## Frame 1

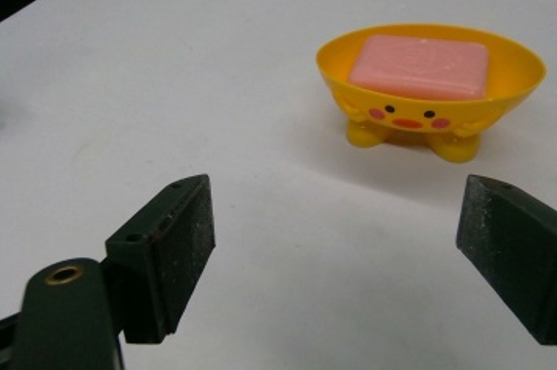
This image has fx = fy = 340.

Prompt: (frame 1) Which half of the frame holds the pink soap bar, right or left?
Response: Right

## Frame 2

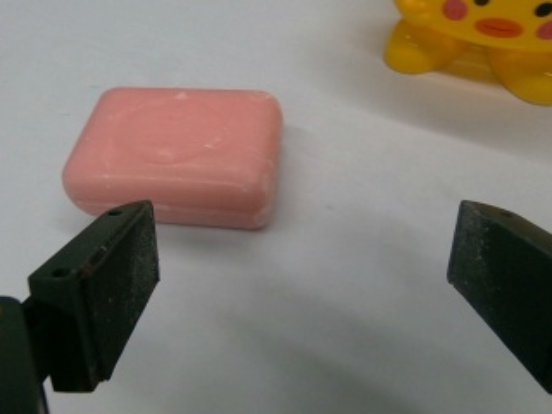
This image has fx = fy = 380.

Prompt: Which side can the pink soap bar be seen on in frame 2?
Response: Left

